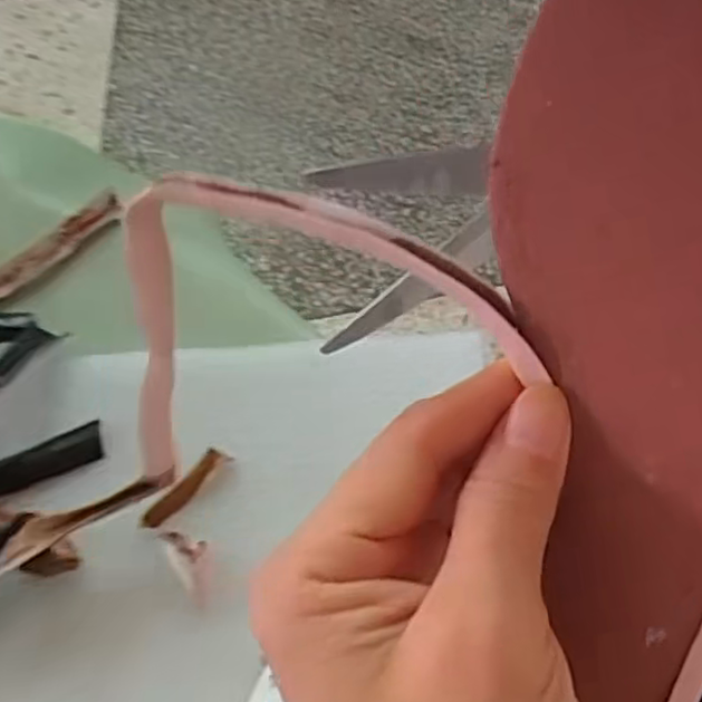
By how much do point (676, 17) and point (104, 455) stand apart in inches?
10.28

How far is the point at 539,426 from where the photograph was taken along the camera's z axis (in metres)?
0.15

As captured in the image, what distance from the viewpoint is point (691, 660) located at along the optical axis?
16.1cm

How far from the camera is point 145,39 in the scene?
159.7cm

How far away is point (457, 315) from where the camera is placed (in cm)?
114.5

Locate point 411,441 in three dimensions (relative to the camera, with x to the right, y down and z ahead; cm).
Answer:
(1.5, 1.8, 15.4)

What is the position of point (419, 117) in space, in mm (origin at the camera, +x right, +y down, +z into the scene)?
(146, -457, 1380)

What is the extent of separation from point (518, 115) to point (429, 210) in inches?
44.31

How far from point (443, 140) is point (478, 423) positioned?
1.29m

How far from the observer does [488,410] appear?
159mm

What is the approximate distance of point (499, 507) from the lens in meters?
0.14

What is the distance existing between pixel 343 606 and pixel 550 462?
4.9cm

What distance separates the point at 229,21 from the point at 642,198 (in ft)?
5.34

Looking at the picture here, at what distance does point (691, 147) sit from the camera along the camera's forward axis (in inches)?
4.98

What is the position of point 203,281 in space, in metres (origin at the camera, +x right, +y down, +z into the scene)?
(-0.064, -0.036, 0.376)

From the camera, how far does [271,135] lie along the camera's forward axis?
1.40 m

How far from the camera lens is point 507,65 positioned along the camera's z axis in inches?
56.16
